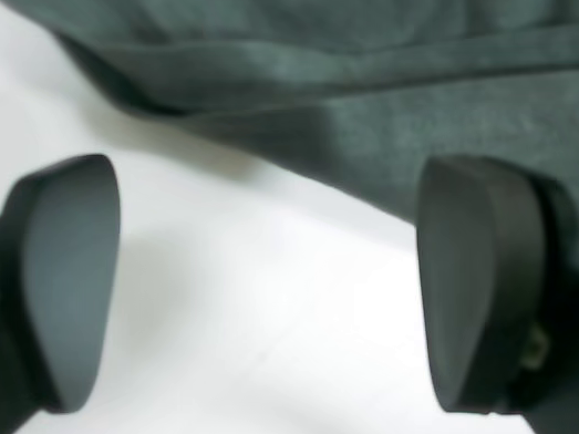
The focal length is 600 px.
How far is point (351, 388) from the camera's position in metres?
0.166

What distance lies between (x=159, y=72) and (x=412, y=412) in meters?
0.115

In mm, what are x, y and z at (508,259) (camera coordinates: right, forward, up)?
(28, 76, -5)

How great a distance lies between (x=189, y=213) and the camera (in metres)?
0.155

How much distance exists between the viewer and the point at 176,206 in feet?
0.508

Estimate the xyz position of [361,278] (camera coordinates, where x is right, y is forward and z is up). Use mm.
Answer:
(19, 164, -17)

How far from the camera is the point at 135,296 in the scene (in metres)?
0.155

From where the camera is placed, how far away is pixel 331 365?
16.5 cm

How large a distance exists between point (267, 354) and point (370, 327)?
2.9 centimetres

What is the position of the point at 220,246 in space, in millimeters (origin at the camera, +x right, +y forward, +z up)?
(-18, 157, -8)

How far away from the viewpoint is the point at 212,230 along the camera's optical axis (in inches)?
6.15

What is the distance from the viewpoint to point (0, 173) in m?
0.151

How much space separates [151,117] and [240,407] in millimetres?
80

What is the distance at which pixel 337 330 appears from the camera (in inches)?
6.46

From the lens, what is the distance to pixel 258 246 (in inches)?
6.23
